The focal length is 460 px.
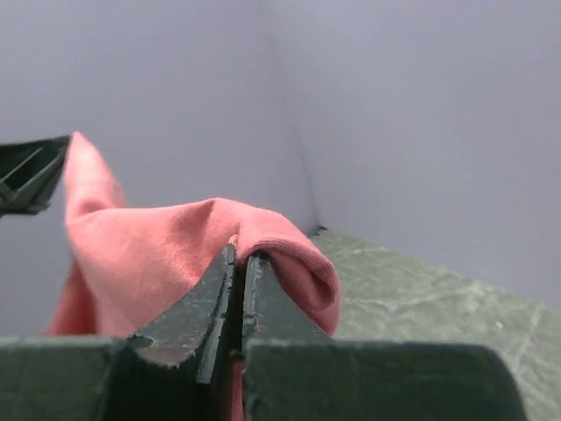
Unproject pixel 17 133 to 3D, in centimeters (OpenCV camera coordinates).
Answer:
(-45.2, -13.2, 75.5)

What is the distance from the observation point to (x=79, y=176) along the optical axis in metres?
0.329

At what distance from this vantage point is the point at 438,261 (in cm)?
98.6

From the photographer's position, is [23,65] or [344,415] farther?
[23,65]

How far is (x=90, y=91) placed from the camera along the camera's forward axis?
2.656ft

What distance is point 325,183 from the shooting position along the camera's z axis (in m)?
1.157

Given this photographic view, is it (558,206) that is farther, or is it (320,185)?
(320,185)

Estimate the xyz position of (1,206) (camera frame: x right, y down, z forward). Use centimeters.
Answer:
(-26.6, -0.4, 41.9)

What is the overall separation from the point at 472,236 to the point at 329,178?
0.376 meters

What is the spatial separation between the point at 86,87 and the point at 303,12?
0.455 m

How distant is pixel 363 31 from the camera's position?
0.834 metres

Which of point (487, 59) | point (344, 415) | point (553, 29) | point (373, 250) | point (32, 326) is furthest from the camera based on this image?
point (373, 250)

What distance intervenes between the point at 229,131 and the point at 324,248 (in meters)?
0.372

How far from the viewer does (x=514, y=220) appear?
795 millimetres

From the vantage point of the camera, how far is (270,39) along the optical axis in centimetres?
103.3

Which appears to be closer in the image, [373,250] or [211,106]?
[211,106]

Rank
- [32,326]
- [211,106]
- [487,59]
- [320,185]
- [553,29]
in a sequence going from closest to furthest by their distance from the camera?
[553,29] < [487,59] < [32,326] < [211,106] < [320,185]

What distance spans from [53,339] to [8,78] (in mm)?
847

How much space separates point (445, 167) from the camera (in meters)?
0.848

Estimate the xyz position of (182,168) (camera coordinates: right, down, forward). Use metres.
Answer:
(-0.210, -0.090, 0.962)

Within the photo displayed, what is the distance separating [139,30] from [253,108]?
1.015ft

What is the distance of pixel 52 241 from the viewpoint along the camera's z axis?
2.719 feet
